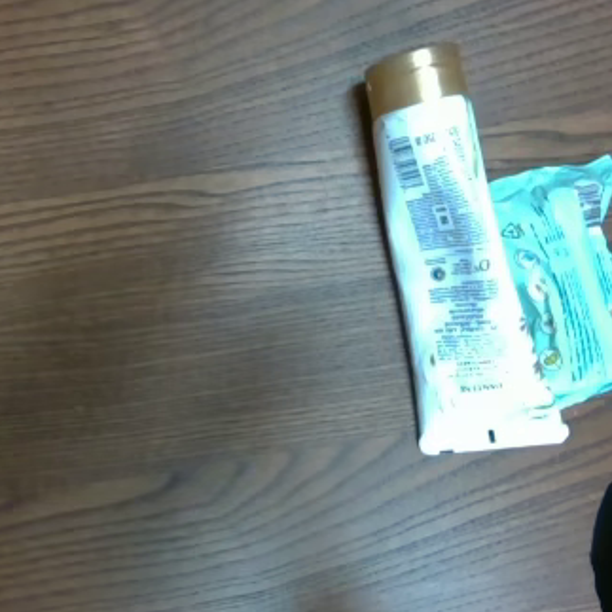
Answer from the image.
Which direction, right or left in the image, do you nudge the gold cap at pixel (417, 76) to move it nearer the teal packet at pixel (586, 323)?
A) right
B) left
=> A) right
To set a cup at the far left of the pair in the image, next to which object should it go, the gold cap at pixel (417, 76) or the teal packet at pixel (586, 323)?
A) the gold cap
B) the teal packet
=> A) the gold cap
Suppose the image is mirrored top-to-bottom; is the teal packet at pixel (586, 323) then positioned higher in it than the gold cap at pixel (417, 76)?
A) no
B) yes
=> B) yes
